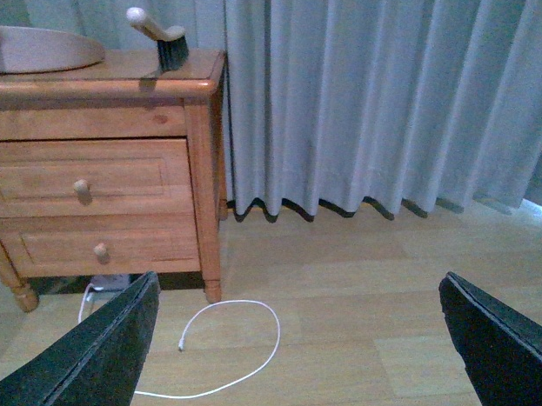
**Question:** In this photo, does the brush located at (x=162, y=40) lie less than 500 mm from the point the shot was taken from? (yes/no)
**Answer:** no

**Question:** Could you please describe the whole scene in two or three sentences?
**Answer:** A wooden chest of drawers stands on the left, with a pale rounded object and a dark item with a light handle on top. Long curtains hang behind it, and a thin white cord lies on the wood-look floor. Two dark, mesh-patterned gripper fingers reach in from the lower corners.

**Question:** From where this photo was taken, how far away is pixel (x=240, y=362)?
**Answer:** 673 mm

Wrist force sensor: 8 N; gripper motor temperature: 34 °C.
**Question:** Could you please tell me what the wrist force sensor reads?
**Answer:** It reads 8 N.

**Question:** What is the direct line distance between the brush located at (x=162, y=40) and pixel (x=240, y=362)?
**Answer:** 612 mm

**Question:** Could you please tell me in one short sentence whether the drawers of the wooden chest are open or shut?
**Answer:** The drawers are shut.

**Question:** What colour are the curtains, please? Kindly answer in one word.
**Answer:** Blue

